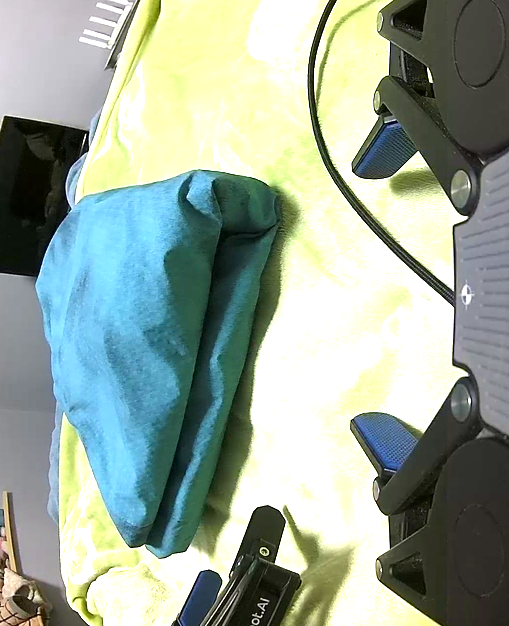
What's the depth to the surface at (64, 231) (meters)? roughly 0.416 meters
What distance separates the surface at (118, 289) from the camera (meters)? roughly 0.239 meters
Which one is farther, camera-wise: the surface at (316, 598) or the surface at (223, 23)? the surface at (223, 23)
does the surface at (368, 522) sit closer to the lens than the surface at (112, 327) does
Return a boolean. true
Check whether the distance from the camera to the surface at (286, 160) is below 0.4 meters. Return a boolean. true
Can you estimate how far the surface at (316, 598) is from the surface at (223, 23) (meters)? roughly 0.501 meters
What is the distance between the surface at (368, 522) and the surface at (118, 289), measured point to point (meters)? roughly 0.210 meters
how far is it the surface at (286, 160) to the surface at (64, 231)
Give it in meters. roughly 0.340 meters
